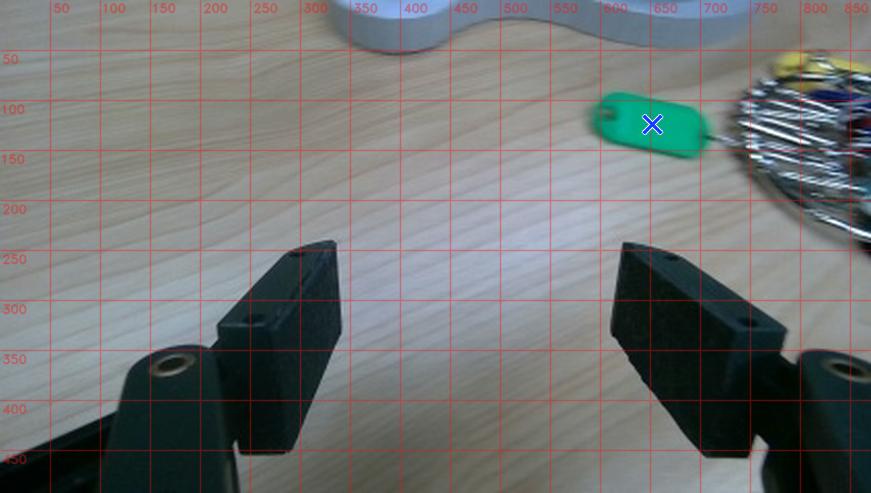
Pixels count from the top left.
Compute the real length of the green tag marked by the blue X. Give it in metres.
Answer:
0.046
